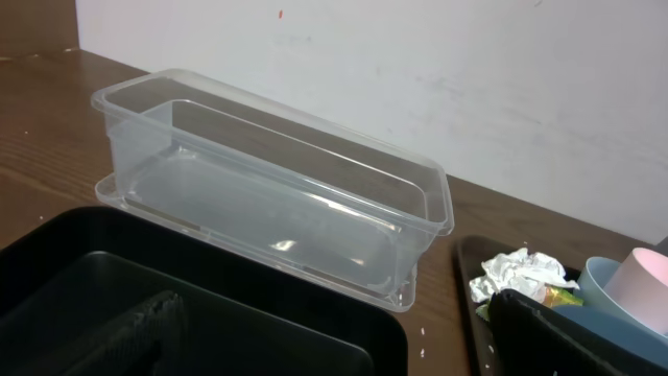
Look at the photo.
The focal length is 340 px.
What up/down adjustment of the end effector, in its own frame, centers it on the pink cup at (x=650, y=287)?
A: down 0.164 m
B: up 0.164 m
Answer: A
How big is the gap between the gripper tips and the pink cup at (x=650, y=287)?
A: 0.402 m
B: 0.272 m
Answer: A
